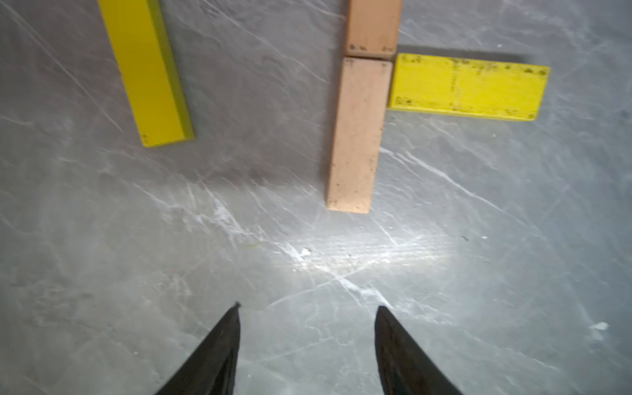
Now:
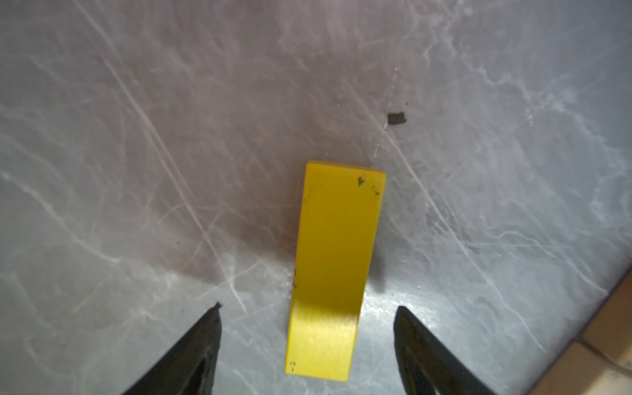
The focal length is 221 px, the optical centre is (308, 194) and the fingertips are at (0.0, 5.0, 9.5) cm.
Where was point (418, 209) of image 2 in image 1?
[193, 3]
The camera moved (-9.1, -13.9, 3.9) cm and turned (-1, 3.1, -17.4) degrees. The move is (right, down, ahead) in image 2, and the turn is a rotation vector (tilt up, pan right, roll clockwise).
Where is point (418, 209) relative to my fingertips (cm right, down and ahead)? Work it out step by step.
Match in image 1: (193, 3)
Lens distortion: small
Without the rotation = (193, 3) rotated by (1, -3.1, 17.4) degrees = (242, -37)
Parallax in y = -37 − 209 = -246 px
Pixels from centre = -37 − 194 = -231 px
Depth = (focal length × move down − pixels from centre × move ahead) / parallax = (221 × (-13.9) − (-231) × 3.9) / (-246) = (-3071.9 − (-900.9)) / (-246) = -2171 / (-246) = 8.8 cm
Right of the camera = (x − centre x) × depth / focal length = (418 − 308) × 8.8 / 221 = 4.4 cm
Down from the camera = (y − centre y) × depth / focal length = (209 − 194) × 8.8 / 221 = 0.6 cm
Offset = (right, down, depth) − fingertips = (4.4, 0.6, 8.8) − (0.0, 5.0, 9.5) = (4.4, -4.4, -0.7) cm
Between the fingers? no
